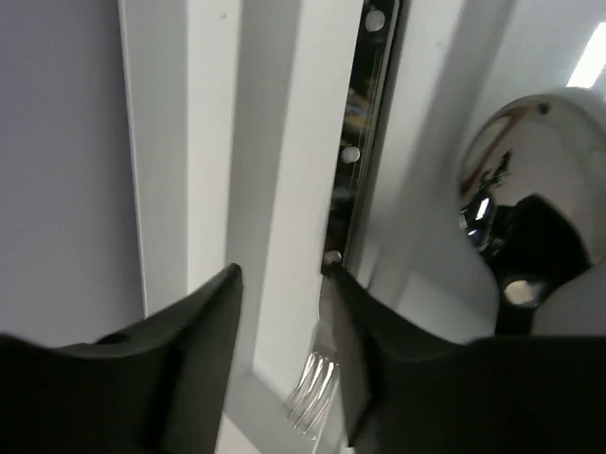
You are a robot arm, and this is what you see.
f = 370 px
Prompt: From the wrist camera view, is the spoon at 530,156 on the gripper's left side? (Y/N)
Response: N

